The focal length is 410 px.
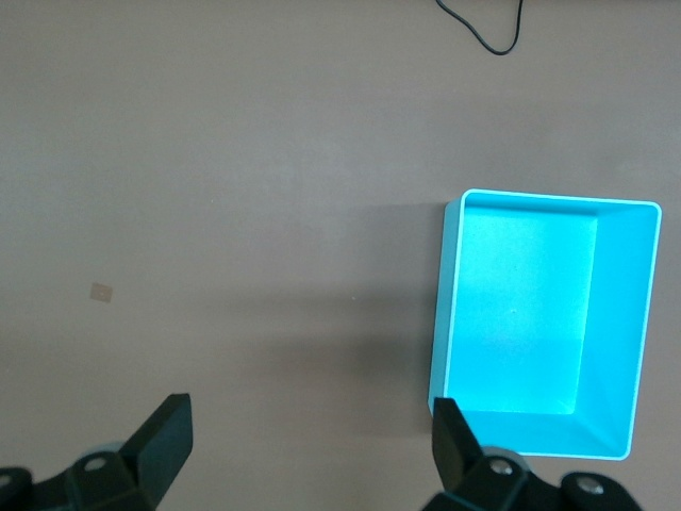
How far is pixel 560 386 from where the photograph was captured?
0.598 metres

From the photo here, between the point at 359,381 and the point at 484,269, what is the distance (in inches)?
9.46

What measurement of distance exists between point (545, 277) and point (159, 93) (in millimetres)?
596

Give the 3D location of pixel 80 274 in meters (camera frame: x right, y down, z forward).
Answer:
(-0.368, 0.024, 0.571)

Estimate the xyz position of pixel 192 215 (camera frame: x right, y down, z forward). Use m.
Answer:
(-0.209, -0.058, 0.569)

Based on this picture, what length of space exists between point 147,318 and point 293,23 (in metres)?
0.454

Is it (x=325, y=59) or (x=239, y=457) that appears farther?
(x=239, y=457)

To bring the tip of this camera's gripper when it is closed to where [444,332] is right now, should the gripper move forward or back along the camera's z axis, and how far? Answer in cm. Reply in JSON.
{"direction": "forward", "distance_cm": 35.9}

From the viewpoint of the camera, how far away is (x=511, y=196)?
48.7 cm

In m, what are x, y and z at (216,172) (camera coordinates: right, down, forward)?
(-0.174, -0.116, 0.565)

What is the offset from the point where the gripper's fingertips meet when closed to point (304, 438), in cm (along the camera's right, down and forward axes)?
(-4.5, 20.4, 43.4)

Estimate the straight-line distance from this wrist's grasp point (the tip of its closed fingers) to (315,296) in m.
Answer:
0.419

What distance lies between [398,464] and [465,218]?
0.372m

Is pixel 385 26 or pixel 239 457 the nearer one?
pixel 385 26

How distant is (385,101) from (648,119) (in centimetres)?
37.3

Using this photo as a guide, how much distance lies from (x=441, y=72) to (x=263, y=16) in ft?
0.829

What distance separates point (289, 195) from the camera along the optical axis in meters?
0.571

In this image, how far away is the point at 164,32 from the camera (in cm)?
54.9

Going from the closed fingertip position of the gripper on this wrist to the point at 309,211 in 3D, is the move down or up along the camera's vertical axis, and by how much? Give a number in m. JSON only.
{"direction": "up", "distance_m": 0.123}

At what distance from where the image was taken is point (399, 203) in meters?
0.575

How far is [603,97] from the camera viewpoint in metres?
0.571

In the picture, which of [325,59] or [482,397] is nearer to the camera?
[325,59]

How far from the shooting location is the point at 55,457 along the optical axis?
1.937 feet

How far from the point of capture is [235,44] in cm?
55.3

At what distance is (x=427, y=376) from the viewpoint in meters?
0.595
